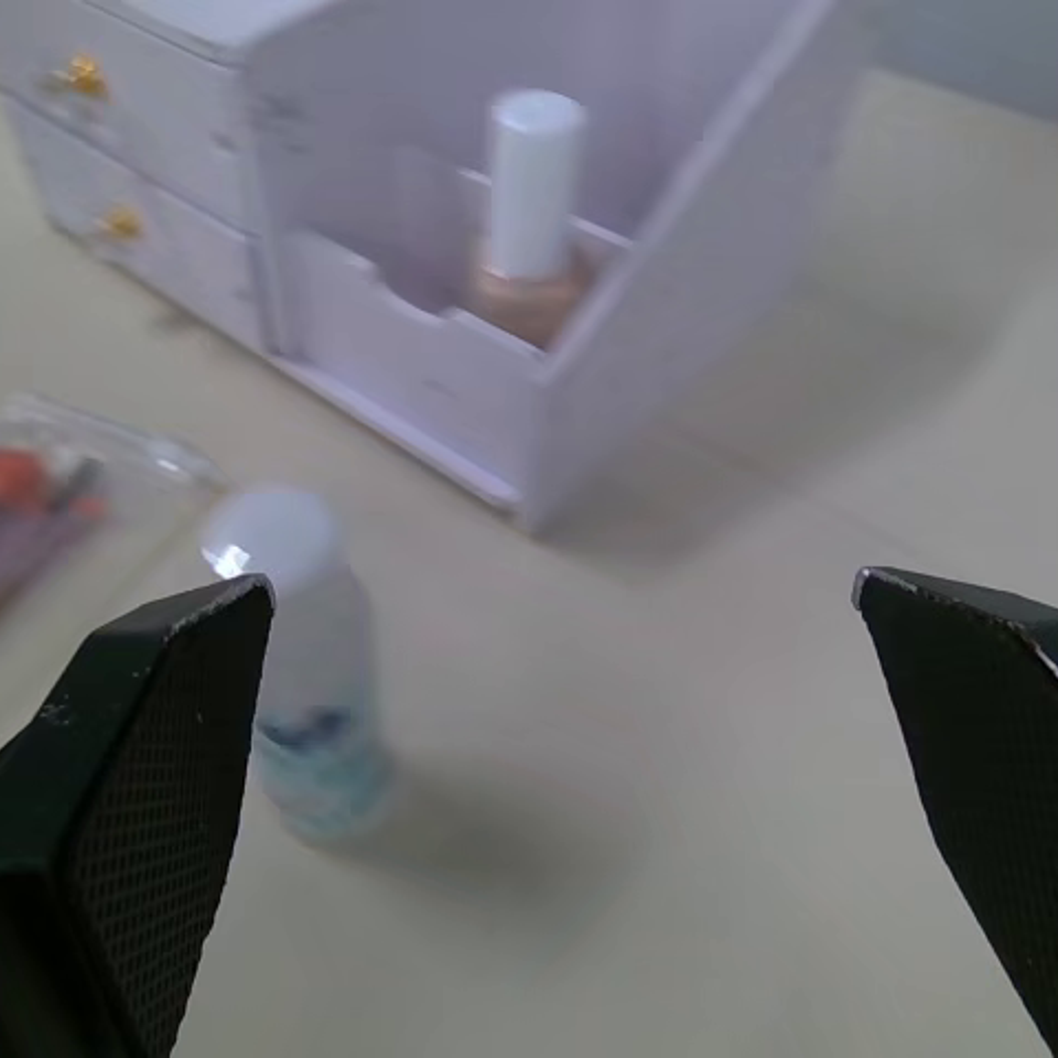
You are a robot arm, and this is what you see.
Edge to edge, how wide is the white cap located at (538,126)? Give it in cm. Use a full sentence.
The true width of the white cap located at (538,126) is 2.3 centimeters.
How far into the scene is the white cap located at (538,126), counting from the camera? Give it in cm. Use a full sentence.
The z-distance from the camera to the white cap located at (538,126) is 21.8 centimeters.
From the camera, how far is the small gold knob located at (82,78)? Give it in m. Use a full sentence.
The camera sees the small gold knob located at (82,78) at a depth of 0.291 meters.
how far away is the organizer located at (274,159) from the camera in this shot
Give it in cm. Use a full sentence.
From where the picture was taken, the organizer located at (274,159) is about 26.3 centimeters away.
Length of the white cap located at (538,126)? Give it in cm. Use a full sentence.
In real life, the white cap located at (538,126) is about 4.9 centimeters long.
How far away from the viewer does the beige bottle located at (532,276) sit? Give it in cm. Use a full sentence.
The beige bottle located at (532,276) has a depth from the camera of 24.9 centimeters.
